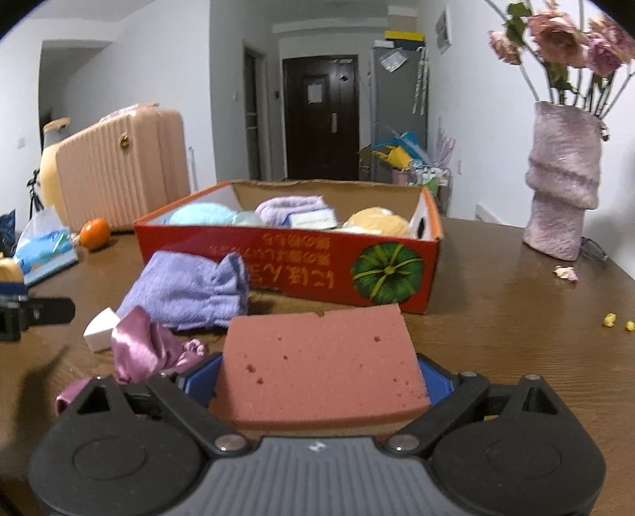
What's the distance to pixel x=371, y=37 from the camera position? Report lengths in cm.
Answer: 321.1 cm
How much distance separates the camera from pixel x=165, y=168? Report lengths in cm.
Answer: 46.5 cm
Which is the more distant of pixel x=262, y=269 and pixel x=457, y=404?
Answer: pixel x=262, y=269
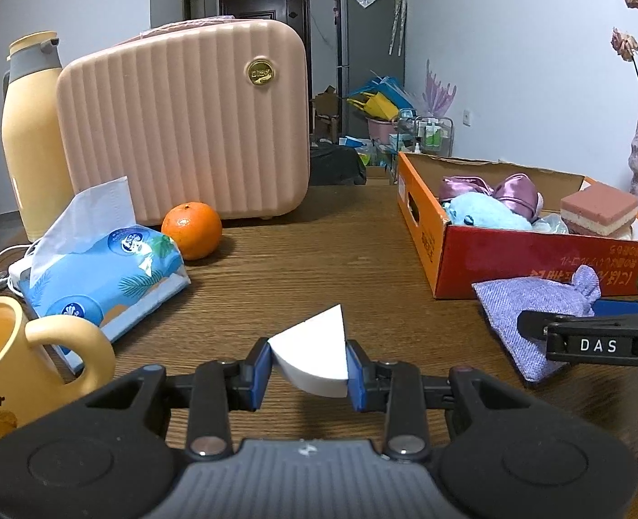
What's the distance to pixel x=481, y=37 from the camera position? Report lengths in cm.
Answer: 130.7 cm
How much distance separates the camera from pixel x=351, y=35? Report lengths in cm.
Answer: 237.6 cm
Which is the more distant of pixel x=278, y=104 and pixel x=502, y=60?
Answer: pixel x=502, y=60
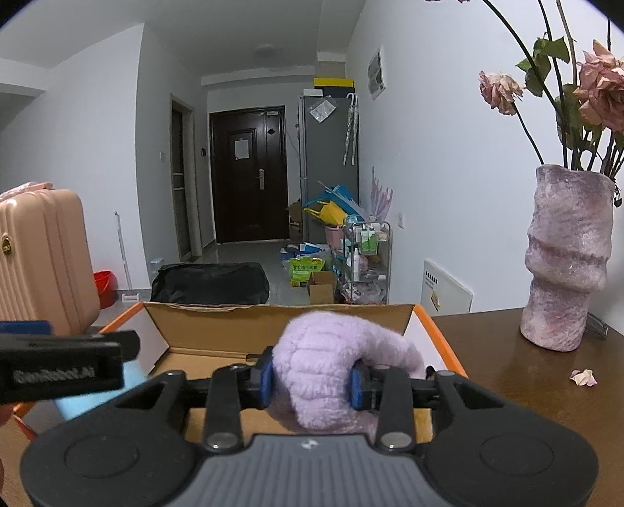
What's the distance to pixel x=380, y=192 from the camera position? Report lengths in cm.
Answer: 203.9 cm
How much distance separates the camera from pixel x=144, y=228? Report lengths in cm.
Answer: 239.7 cm
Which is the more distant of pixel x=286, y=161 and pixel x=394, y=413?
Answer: pixel x=286, y=161
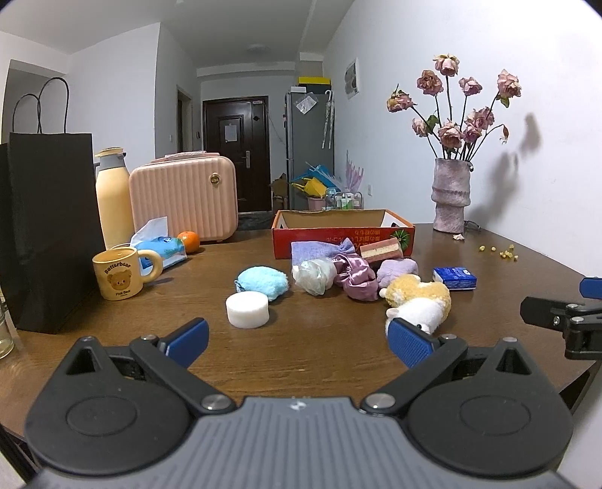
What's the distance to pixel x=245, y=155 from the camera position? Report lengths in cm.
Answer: 477.0 cm
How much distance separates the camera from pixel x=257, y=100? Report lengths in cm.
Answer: 446.4 cm
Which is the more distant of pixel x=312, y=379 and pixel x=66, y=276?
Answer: pixel x=66, y=276
